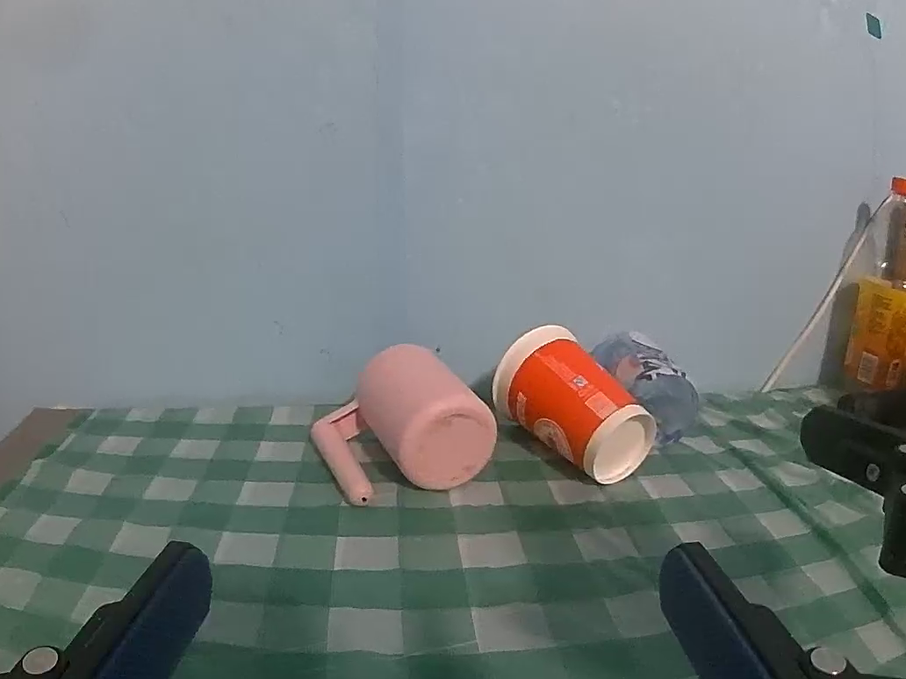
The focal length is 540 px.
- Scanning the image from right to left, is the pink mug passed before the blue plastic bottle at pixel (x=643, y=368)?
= no
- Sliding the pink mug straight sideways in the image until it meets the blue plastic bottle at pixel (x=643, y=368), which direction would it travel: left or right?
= right
